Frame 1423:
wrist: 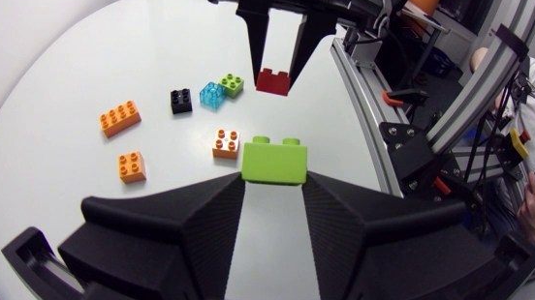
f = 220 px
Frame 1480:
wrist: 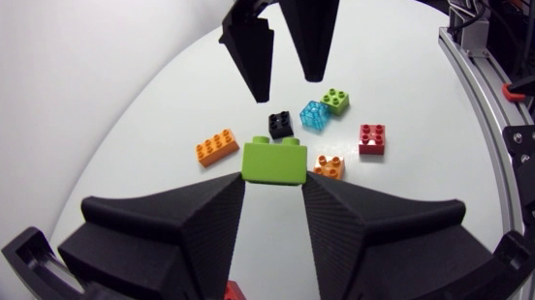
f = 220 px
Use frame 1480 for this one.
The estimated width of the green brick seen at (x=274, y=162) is 0.8 inches.
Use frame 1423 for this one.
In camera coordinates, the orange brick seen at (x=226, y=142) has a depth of 10.7 inches.
